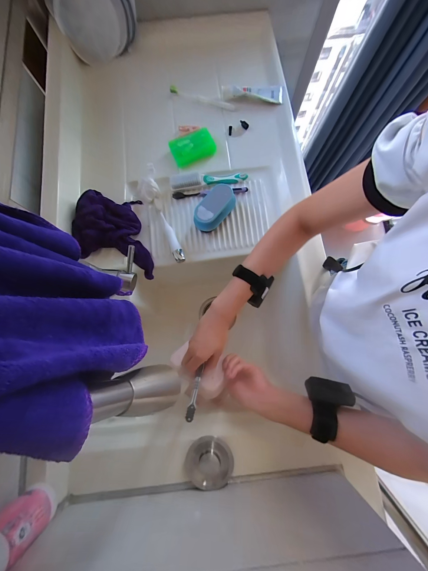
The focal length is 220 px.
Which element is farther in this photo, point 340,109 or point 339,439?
point 340,109

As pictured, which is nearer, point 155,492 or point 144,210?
point 155,492

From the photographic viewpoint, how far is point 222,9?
577 mm

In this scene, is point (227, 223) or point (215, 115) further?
point (215, 115)

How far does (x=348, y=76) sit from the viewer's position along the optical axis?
28.03 inches

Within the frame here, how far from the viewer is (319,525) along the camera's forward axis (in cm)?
29.2

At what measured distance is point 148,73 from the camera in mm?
671

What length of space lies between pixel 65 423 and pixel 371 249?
46.9 centimetres

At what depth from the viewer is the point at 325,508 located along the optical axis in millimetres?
314

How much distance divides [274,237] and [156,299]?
1.462 ft

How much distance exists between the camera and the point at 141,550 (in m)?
0.291

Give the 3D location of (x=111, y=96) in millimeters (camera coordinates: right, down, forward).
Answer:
(-333, -614, 696)

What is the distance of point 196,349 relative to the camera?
380 mm

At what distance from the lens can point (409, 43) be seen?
60.4 centimetres

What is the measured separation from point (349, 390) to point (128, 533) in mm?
394

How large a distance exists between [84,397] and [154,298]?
22.32 inches

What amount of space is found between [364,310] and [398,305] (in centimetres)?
4.6

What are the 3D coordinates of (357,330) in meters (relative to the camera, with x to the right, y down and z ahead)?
(0.184, 0.057, 0.280)

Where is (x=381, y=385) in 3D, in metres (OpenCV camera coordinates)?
(0.193, 0.115, 0.251)

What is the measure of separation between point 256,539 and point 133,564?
0.157 meters

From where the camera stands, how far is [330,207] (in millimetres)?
316

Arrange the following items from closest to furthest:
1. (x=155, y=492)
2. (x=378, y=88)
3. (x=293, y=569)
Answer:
(x=293, y=569)
(x=155, y=492)
(x=378, y=88)

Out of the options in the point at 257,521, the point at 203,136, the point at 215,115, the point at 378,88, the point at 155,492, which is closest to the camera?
the point at 257,521
